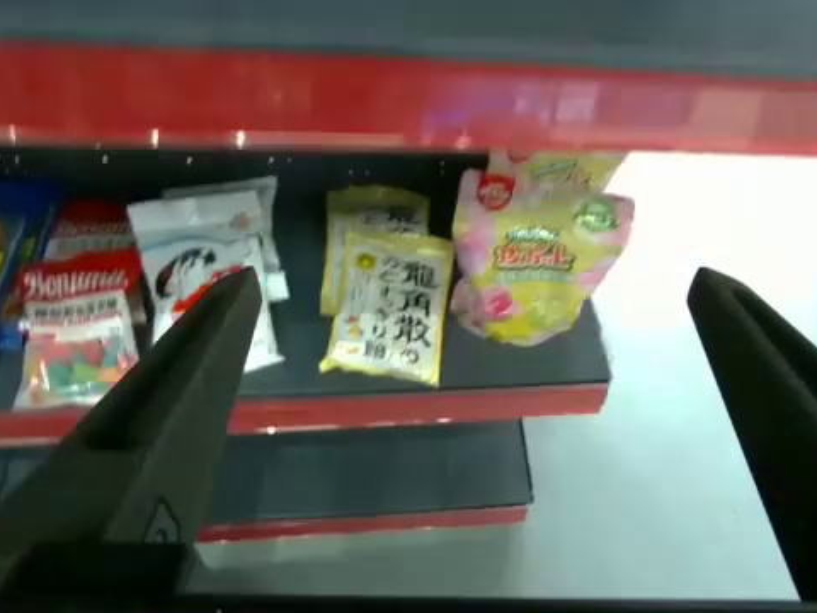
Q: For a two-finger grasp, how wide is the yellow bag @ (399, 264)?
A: 0.116 meters.
